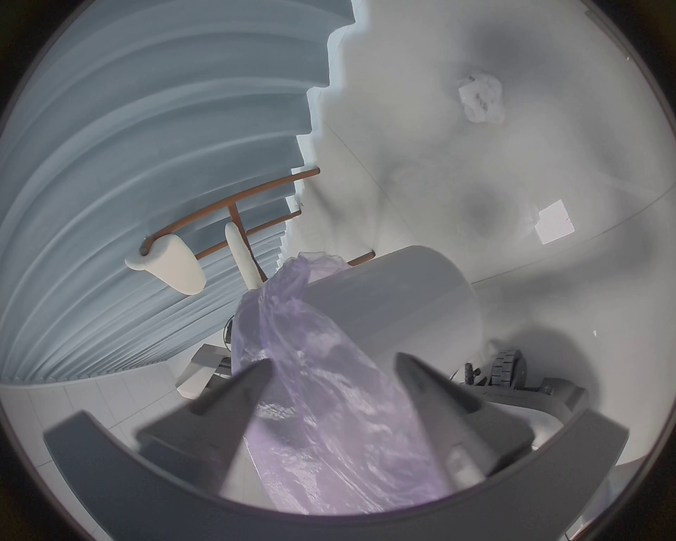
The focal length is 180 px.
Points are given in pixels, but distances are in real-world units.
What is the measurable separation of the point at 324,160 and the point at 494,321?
79.3 centimetres

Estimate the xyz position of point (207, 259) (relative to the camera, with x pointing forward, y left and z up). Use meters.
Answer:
(0.934, 0.763, 0.067)

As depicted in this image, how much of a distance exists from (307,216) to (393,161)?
2.013 ft

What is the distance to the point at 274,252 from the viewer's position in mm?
1534

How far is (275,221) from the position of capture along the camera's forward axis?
0.94m

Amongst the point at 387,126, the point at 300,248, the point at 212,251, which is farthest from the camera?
the point at 300,248

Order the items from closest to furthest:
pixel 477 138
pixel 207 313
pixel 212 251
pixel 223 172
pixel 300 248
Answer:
1. pixel 477 138
2. pixel 223 172
3. pixel 212 251
4. pixel 300 248
5. pixel 207 313

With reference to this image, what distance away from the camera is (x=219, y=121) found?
378mm

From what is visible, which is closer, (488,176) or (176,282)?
(488,176)

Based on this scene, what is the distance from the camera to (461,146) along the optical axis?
0.966 feet

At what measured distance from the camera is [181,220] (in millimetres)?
470

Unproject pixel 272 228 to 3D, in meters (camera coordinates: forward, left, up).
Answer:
(1.111, 0.412, 0.270)

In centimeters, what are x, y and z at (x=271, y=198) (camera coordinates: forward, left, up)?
(84.6, 32.6, 35.7)

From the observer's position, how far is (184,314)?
153.6cm

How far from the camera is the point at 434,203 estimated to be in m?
0.41

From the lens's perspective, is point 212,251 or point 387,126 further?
point 212,251

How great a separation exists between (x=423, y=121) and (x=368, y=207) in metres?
0.32

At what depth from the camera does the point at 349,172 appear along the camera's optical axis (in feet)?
1.93

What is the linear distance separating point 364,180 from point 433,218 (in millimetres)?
255

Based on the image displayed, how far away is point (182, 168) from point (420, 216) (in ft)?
2.57

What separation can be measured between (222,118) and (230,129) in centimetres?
4.2

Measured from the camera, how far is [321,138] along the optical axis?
1.973 ft

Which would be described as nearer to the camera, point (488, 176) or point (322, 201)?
point (488, 176)
